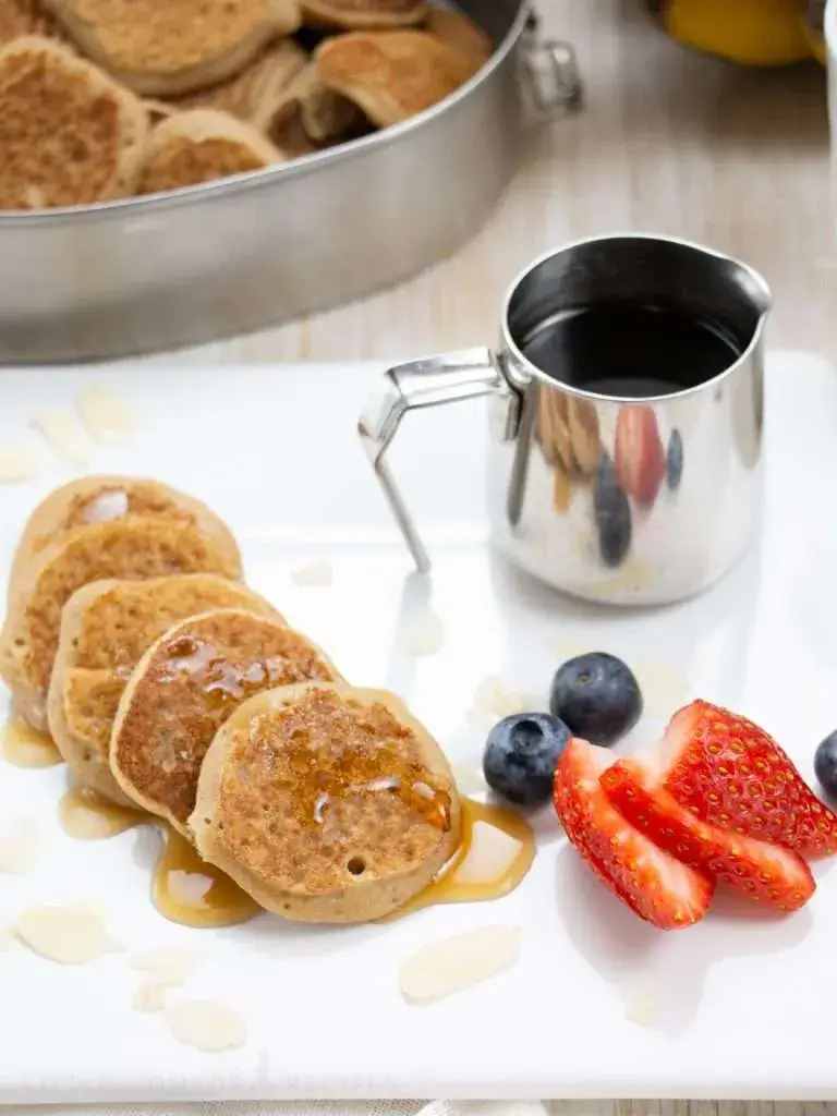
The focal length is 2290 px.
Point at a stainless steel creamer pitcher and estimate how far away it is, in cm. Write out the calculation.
Location: (607, 435)
Endpoints: (420, 569), (768, 298)
Span in pixels = sqrt((768 - 420)^2 + (569 - 298)^2) = 441 px
Physical span ≈ 8.2 cm
Depth = focal length * physical span / span in pixels = 2290 * 8.2 / 441 = 42.6 cm
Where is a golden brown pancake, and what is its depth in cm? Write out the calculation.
Location: (326, 803)
Endpoints: (201, 779), (458, 828)
Span in pixels = sqrt((458 - 201)^2 + (828 - 779)^2) = 262 px
Physical span ≈ 4.4 cm
Depth = focal length * physical span / span in pixels = 2290 * 4.4 / 262 = 38.5 cm
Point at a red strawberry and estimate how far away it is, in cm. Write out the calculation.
Location: (708, 840)
Endpoints: (602, 778), (807, 900)
Span in pixels = sqrt((807 - 602)^2 + (900 - 778)^2) = 239 px
Physical span ≈ 3.9 cm
Depth = focal length * physical span / span in pixels = 2290 * 3.9 / 239 = 37.4 cm
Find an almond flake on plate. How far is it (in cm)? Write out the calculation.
Location: (459, 962)
Endpoints: (401, 985), (519, 937)
Span in pixels = sqrt((519 - 401)^2 + (985 - 937)^2) = 127 px
Physical span ≈ 2.1 cm
Depth = focal length * physical span / span in pixels = 2290 * 2.1 / 127 = 37.9 cm
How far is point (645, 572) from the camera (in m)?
0.428
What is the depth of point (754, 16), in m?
0.559
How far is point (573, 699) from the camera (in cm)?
41.0
